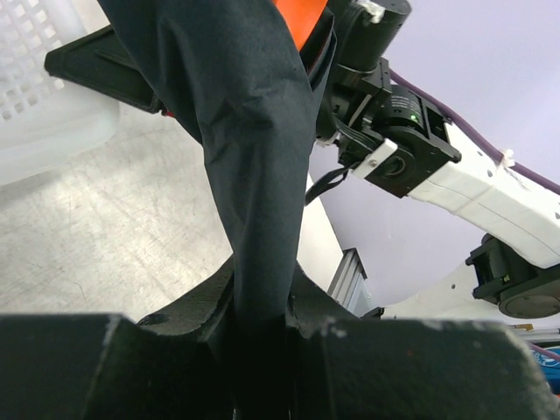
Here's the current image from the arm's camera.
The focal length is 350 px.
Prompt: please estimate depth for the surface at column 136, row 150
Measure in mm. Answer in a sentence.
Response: That's 388 millimetres.

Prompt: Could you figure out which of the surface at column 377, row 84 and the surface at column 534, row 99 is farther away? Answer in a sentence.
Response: The surface at column 534, row 99 is the farther one.

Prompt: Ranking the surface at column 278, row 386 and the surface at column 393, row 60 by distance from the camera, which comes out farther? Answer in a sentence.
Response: The surface at column 393, row 60 is deeper.

